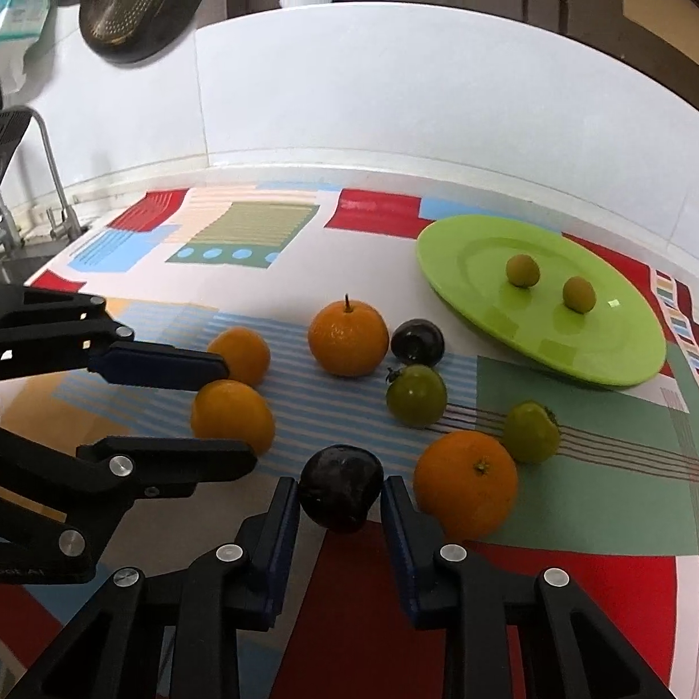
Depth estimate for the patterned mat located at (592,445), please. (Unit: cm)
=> 15.2 cm
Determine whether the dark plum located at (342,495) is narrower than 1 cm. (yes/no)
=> no
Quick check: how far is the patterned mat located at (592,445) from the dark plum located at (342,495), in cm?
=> 14.3 cm
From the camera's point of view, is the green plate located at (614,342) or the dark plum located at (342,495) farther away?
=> the green plate
